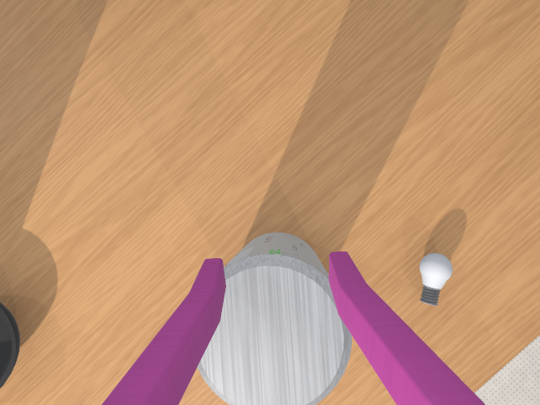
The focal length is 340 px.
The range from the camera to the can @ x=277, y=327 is 133 mm.
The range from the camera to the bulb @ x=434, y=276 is 231 mm.
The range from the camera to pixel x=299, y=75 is 256 mm.
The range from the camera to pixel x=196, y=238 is 259 mm.
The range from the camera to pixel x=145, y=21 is 262 mm.
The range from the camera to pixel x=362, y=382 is 251 mm.
